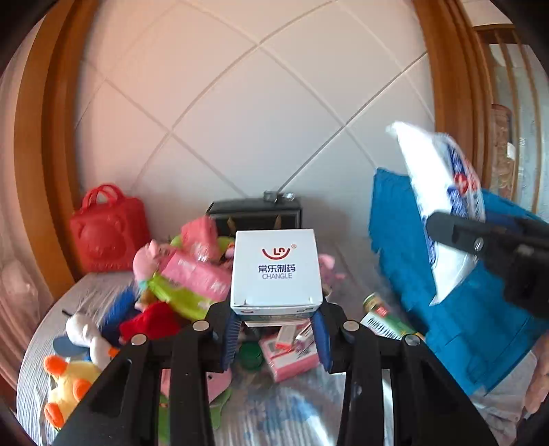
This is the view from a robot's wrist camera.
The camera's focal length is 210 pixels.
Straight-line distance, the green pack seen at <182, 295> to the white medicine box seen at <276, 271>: 11.4 inches.
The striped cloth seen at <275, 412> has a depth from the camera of 9.3 inches.
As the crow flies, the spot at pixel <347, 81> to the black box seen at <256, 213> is 21.9 inches.
